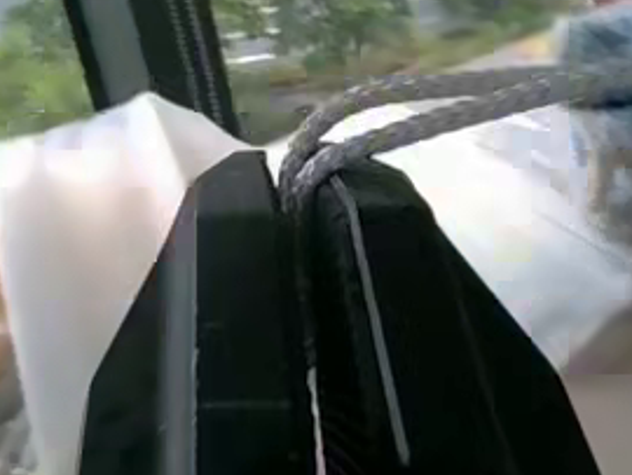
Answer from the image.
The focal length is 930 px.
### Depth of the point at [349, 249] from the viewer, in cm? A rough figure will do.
8 cm or so.

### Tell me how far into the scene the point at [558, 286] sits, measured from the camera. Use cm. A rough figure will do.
Depth: 34 cm.

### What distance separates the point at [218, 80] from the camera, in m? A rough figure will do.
Close to 0.75 m.

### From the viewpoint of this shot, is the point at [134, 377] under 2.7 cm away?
no

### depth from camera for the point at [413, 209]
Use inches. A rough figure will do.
Approximately 3 in.

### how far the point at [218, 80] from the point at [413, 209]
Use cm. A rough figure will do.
That's roughly 68 cm.

